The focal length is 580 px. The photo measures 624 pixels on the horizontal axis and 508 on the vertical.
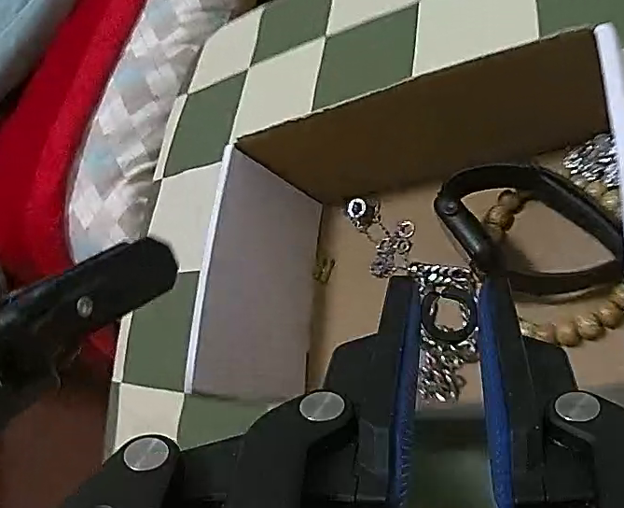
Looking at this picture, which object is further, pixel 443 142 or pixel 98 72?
pixel 98 72

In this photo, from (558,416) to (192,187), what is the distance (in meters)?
0.37

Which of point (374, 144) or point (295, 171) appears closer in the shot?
point (374, 144)

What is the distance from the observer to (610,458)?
65 millimetres

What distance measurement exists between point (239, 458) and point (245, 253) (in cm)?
19.4

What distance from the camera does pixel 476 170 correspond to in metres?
0.22

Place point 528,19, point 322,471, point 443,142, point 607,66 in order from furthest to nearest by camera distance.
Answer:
point 528,19 > point 443,142 > point 607,66 > point 322,471

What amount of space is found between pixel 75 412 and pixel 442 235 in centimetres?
129.8

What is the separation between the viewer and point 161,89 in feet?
1.75

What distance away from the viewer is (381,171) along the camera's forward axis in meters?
0.27

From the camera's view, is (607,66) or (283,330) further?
(283,330)

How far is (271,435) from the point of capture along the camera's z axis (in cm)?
8.1

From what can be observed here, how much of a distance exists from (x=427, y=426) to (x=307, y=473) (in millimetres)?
175

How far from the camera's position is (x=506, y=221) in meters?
0.24

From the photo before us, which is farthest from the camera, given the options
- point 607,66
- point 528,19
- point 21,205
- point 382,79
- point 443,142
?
point 21,205

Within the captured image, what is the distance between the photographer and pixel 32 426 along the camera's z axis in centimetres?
144.5

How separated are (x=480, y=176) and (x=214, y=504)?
7.19 inches

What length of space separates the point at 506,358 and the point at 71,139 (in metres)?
0.51

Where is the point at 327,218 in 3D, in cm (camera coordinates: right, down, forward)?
(0.9, -1.9, 31.1)

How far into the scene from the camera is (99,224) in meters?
0.48

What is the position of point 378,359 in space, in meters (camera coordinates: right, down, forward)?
(0.011, 0.018, 0.096)

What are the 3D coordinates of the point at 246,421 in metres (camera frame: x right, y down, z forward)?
(-0.038, 0.092, 0.307)

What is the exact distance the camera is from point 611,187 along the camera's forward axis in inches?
8.26
